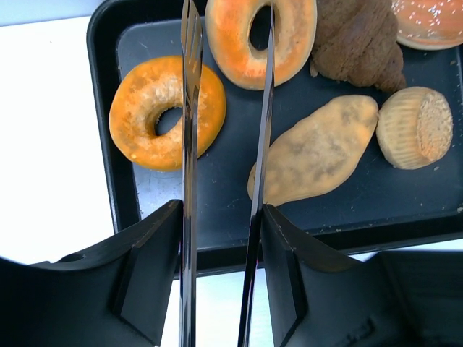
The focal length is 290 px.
if the hand moves 5 inches straight ahead, does it still fall short of the black tray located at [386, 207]
Options: Yes | No
No
To grab the black tray, do I steer left or right?
Options: right | left
right
For the bagel located at [150, 90], what's the left/right correction for the gripper?
Options: right 2 inches | left 2 inches
left 2 inches
find the forward offset of the bagel located at [150, 90] from the fingertips along the gripper's axis
Options: 4 inches | 3 inches
4 inches
